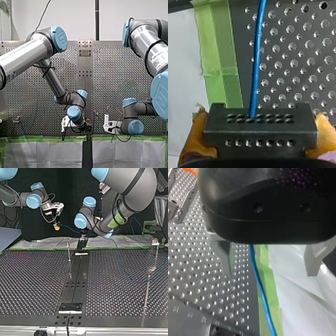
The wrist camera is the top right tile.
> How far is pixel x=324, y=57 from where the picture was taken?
35.9 cm
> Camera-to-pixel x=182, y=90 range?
44.3 cm
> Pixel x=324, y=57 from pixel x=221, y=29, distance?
13.5 cm
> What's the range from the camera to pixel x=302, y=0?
35.8 cm
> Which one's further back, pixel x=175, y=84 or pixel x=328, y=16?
pixel x=175, y=84
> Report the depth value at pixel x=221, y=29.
40.3 cm
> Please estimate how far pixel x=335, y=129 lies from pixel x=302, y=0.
15.4 cm
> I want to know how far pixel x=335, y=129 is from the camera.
37.4 cm
